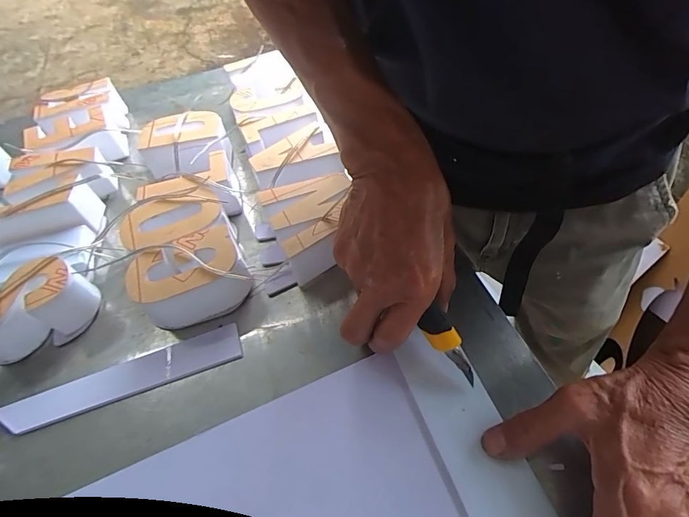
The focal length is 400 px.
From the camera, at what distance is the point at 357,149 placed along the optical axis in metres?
0.261

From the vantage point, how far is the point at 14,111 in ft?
7.064

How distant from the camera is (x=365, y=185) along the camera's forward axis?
10.36 inches

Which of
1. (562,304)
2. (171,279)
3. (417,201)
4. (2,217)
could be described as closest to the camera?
(417,201)

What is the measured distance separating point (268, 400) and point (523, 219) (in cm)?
31.0

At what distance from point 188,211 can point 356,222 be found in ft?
0.602

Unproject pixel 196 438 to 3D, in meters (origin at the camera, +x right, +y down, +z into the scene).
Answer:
(-0.103, 0.126, 0.297)

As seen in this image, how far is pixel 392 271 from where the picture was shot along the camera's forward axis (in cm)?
25.2

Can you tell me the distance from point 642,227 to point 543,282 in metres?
0.115

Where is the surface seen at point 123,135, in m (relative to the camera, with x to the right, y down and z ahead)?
(-0.262, -0.148, 0.516)

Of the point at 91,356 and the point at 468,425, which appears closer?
the point at 468,425

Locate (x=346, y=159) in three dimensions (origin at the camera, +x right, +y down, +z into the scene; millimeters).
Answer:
(3, -66, 268)

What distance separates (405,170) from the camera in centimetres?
25.3

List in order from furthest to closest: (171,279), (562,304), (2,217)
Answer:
(562,304) > (2,217) > (171,279)

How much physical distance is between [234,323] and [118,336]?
0.323 ft

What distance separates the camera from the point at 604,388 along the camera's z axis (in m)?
0.226

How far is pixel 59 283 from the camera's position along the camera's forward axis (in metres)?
0.346

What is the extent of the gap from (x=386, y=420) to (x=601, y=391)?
0.141 meters

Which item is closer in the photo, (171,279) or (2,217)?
(171,279)

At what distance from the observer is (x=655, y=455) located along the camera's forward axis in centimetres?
20.3

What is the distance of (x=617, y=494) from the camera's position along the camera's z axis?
201 millimetres

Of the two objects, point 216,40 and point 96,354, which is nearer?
point 96,354

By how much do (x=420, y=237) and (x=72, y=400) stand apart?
11.44 inches
